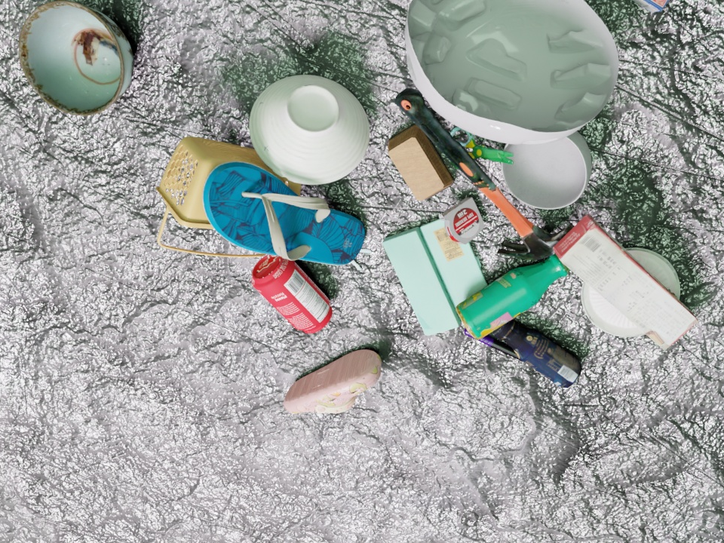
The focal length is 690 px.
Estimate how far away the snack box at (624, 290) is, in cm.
105.4
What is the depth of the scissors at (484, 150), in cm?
103.5
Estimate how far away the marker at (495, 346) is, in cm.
118.5
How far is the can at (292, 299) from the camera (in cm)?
113.5
